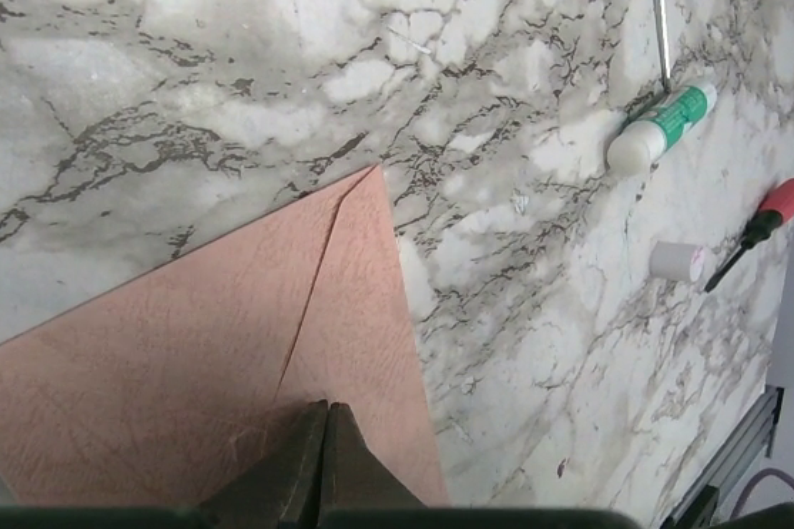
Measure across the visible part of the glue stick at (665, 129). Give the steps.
Physical size ≈ 1.8 cm
Edge pixels: (648, 111), (676, 141)
Size in pixels = sqrt((676 - 648)^2 + (141 - 111)^2) = 41 px
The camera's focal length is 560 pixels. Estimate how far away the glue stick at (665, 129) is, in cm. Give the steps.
Depth = focal length * physical size / size in pixels = 560 * 1.8 / 41 = 24.6 cm
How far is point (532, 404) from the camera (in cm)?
24.1
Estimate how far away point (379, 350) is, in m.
0.166
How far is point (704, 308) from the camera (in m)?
0.389
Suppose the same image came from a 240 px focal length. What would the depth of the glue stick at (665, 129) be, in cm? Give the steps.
Depth = focal length * physical size / size in pixels = 240 * 1.8 / 41 = 10.5 cm
